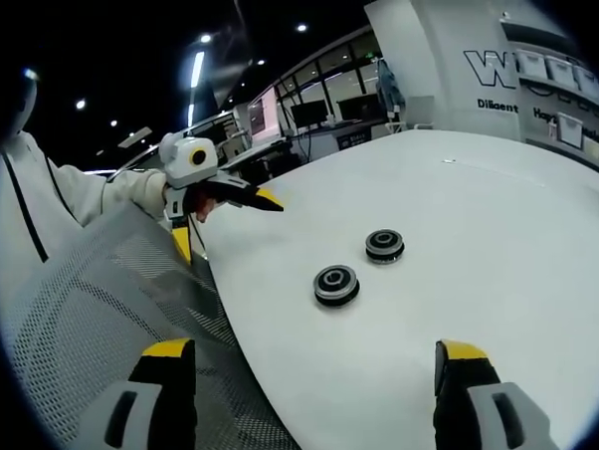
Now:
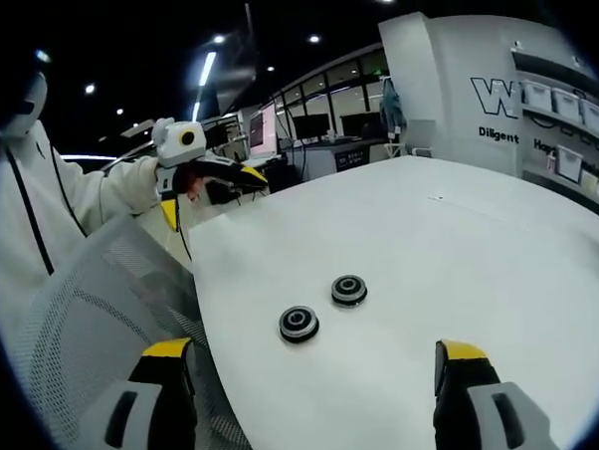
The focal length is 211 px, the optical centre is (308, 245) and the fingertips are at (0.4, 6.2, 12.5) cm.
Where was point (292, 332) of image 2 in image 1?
[329, 293]
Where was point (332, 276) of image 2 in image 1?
[365, 234]
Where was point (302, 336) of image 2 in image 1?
[341, 298]
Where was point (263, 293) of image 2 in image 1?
[289, 261]
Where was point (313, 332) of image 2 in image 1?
[354, 292]
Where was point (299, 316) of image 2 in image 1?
[337, 275]
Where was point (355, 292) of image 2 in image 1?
[392, 245]
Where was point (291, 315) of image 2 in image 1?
[327, 275]
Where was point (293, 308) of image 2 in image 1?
[328, 267]
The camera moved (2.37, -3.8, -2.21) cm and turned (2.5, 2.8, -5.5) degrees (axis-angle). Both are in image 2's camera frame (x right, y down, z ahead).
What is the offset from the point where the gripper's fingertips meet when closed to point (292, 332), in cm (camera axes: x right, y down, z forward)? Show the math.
In image 1: (329, 293)
Lens distortion: too large to triangulate
Depth ≈ 20.9 cm
Right of the camera ≈ -1.7 cm
Down from the camera ≈ 9.2 cm
From the fingertips = (right, down, depth) - fingertips = (-1.7, 9.2, 20.9) - (0.4, 6.2, 12.5) = (-2.1, 3.0, 8.4) cm
Between the fingers? no
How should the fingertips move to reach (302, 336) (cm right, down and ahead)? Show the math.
In image 1: (341, 298)
Lens distortion: too large to triangulate
Depth ≈ 20.7 cm
Right of the camera ≈ -0.6 cm
Down from the camera ≈ 9.6 cm
From the fingertips = (right, down, depth) - fingertips = (-0.6, 9.6, 20.7) - (0.4, 6.2, 12.5) = (-1.0, 3.4, 8.2) cm
Between the fingers? no
